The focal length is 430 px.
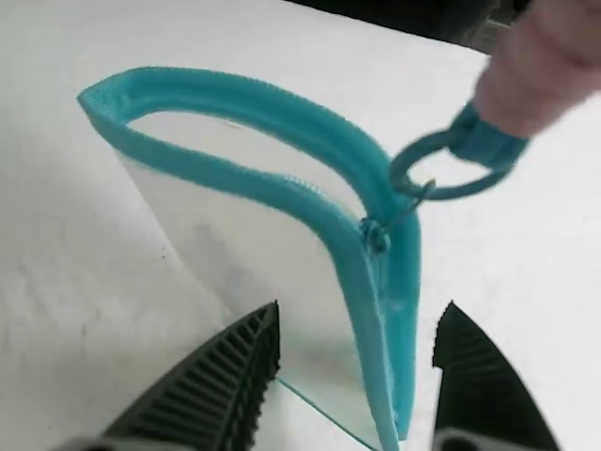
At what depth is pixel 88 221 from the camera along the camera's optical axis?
28.1cm

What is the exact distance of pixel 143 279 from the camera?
11.15 inches

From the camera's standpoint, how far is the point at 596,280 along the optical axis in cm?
39.8

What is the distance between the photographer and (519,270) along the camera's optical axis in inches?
14.72

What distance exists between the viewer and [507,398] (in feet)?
0.224

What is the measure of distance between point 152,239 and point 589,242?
15.50 inches

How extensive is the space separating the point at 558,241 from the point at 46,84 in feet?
1.439

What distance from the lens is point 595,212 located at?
16.39 inches

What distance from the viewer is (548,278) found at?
38.1cm

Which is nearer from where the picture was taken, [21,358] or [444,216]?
[21,358]

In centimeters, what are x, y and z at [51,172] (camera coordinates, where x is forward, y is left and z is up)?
(28.1, 15.7, 3.1)

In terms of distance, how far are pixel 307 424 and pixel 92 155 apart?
0.234 metres

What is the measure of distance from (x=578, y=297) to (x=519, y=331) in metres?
0.077

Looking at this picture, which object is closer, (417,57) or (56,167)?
(56,167)

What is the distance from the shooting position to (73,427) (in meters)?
0.258

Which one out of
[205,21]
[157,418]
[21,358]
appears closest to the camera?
[157,418]

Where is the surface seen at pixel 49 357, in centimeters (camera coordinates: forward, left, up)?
(26.0, 14.6, -8.3)
